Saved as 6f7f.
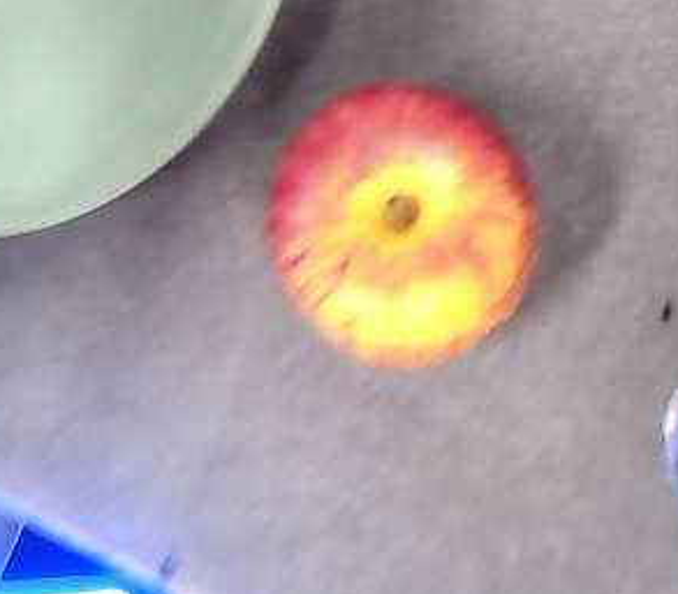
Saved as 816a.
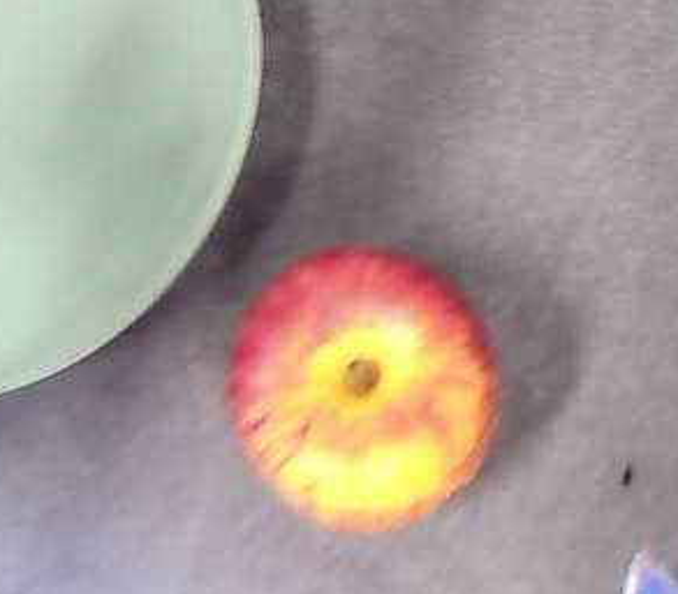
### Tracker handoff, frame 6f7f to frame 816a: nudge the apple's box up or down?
down

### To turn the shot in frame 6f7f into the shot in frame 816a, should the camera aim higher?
yes

